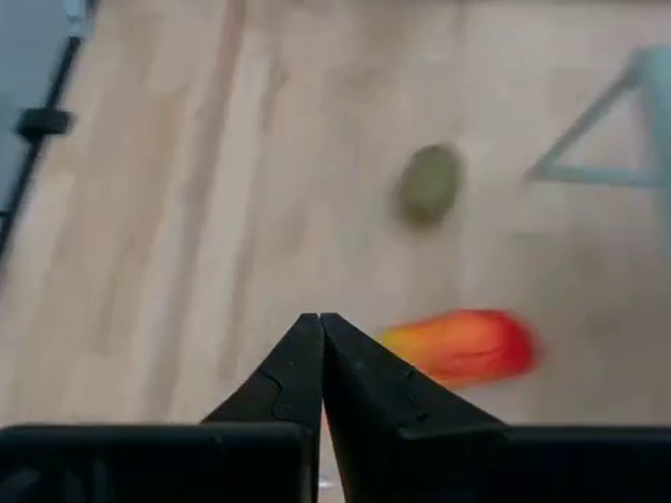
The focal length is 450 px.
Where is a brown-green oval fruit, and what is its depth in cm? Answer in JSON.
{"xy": [431, 176], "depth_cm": 38.2}
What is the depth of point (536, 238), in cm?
40.5
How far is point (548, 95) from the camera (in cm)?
45.8
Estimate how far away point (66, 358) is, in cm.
39.2
